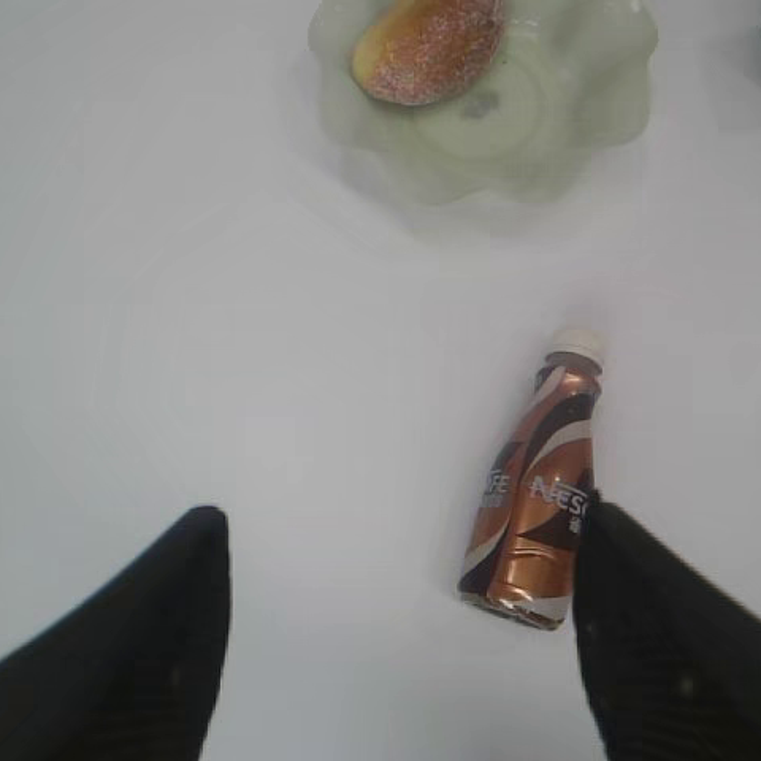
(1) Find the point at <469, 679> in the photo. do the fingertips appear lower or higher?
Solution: The fingertips are higher in the photo.
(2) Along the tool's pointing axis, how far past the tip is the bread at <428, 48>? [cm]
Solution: Estimated 42.4 cm.
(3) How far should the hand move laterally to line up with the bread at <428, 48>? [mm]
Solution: Roughly 19 mm to the right.
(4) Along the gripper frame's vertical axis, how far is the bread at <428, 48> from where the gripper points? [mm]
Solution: You'd move 76 mm up.
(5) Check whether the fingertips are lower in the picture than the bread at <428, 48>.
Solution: Yes.
